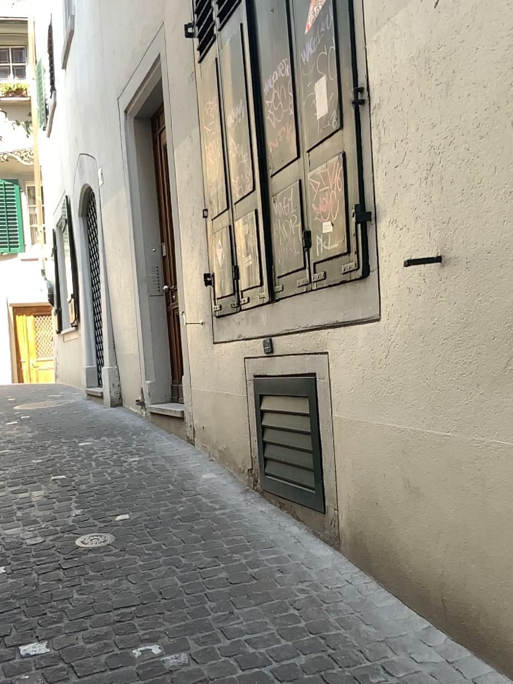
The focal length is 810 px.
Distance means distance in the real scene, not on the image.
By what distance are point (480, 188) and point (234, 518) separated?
227 cm

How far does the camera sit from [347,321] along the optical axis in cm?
329

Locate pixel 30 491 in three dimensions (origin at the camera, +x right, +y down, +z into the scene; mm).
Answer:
(-1350, 892, 4732)

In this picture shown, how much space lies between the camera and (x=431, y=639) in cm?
268

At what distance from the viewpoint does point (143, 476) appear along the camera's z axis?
4885mm

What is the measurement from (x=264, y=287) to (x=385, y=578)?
5.34ft

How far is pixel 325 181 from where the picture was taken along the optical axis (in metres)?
3.34

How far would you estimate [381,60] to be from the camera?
112 inches

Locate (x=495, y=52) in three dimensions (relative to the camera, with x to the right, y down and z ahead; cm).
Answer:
(64, -78, 224)

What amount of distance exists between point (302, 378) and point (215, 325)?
1.30m

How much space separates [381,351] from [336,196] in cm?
67

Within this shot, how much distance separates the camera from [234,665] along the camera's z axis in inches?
101

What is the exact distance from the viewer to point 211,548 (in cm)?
362

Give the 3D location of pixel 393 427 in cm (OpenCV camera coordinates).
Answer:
(50, 31, 296)

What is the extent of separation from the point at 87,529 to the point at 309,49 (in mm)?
2472

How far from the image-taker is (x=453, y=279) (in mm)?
2518

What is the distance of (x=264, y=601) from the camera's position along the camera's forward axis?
120 inches
